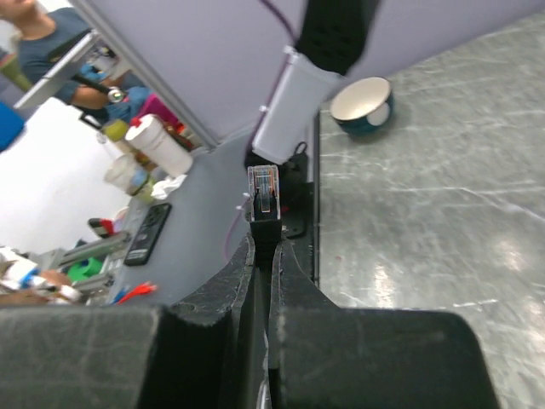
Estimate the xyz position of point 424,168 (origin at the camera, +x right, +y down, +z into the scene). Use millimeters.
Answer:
(225, -53, 516)

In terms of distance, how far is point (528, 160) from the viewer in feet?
1.434

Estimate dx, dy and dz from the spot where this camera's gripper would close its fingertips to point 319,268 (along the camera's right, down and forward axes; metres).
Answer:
(0.067, 0.081, 0.356)

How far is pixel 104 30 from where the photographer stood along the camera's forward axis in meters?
0.686

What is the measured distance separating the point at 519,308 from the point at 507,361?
56 mm

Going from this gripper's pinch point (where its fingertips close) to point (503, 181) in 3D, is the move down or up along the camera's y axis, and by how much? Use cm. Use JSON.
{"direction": "up", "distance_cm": 4.6}

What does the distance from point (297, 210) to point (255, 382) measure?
49.2 cm

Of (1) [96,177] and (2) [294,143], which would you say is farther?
(1) [96,177]

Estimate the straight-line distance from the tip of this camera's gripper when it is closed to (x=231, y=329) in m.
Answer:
0.095

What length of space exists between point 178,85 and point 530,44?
0.702 m

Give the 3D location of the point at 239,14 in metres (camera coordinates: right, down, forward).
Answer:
(-0.078, -0.377, 0.666)

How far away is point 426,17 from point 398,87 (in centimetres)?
14.0

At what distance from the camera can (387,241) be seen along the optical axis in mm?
473

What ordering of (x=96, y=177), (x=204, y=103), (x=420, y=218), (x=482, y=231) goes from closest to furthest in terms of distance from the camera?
(x=482, y=231) < (x=420, y=218) < (x=204, y=103) < (x=96, y=177)

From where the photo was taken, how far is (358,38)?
28.8cm

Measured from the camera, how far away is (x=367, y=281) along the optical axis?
454 mm

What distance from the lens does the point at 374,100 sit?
57.8 centimetres

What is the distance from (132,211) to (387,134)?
695 millimetres

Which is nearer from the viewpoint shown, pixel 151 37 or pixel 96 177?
pixel 151 37

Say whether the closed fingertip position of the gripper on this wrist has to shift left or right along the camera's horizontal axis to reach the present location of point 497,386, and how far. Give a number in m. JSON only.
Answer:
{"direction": "right", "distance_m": 0.216}

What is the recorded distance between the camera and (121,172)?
32.94 inches

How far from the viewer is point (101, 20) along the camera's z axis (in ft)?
2.220

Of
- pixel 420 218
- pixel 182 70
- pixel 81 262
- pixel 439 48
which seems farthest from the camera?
pixel 81 262

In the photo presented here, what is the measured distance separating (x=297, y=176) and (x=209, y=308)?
0.553 meters

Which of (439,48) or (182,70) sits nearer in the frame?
(439,48)

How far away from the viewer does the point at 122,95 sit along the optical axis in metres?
1.326

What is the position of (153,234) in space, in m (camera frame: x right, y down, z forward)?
(-0.292, 0.074, 0.781)
